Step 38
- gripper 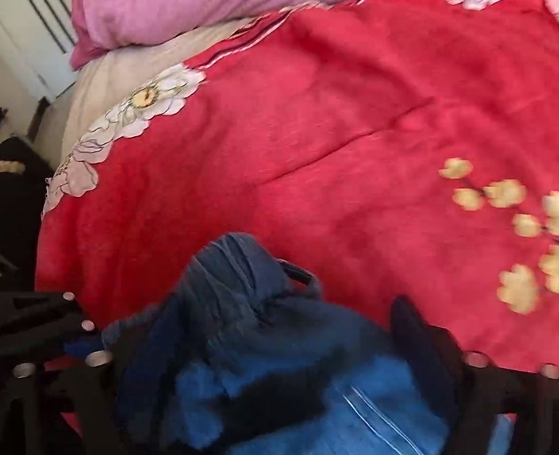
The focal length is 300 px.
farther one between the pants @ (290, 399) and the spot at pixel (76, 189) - The spot at pixel (76, 189)
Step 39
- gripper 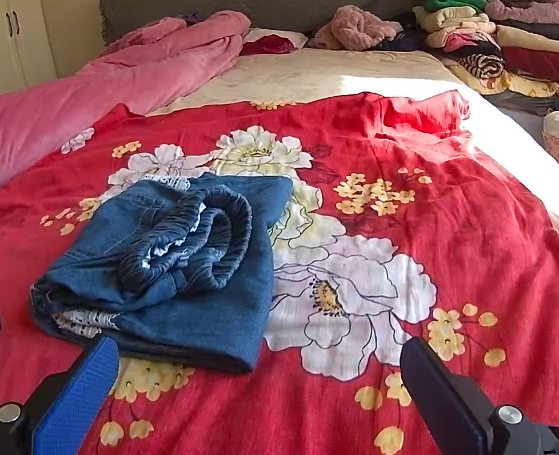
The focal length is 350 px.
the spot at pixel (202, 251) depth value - 260 mm
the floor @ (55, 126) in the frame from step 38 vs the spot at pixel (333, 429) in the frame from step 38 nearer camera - The spot at pixel (333, 429) in the frame from step 38
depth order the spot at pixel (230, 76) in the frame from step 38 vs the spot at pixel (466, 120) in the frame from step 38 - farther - The spot at pixel (230, 76) in the frame from step 38
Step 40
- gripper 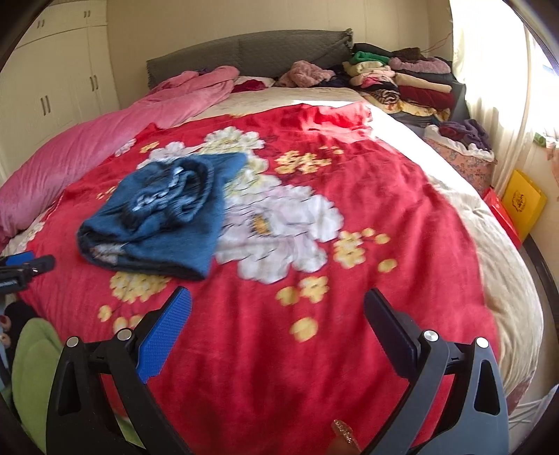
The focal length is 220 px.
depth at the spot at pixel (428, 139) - 1084 mm
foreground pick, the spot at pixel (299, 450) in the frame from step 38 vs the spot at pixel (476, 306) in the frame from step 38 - The spot at pixel (299, 450) in the frame from step 38
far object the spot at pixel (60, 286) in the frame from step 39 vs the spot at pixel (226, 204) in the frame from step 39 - The spot at pixel (226, 204) in the frame from step 39
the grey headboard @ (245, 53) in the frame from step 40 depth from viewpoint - 1492 mm
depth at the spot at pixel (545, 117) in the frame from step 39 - 1159 mm
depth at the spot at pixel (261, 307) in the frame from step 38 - 92 mm
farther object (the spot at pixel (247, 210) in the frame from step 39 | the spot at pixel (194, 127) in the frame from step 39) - The spot at pixel (194, 127) in the frame from step 39
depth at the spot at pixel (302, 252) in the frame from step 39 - 298 mm
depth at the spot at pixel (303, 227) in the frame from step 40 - 217 mm
